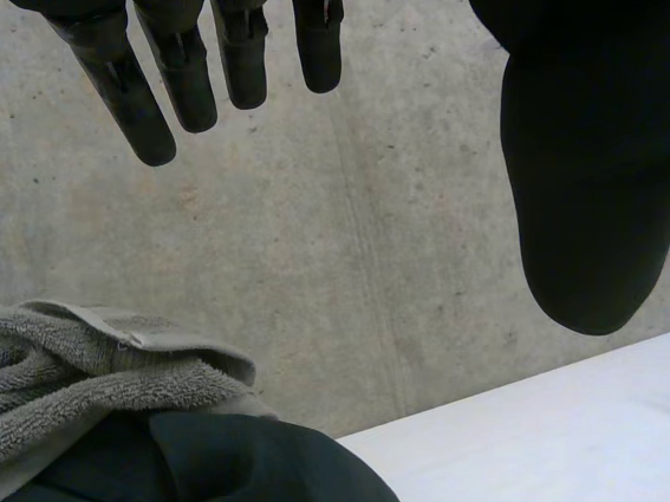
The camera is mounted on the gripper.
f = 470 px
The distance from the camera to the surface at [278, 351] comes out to 69.7cm.
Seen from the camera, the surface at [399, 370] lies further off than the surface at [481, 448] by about 16.7cm.
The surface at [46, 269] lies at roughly 63.4cm from the camera.
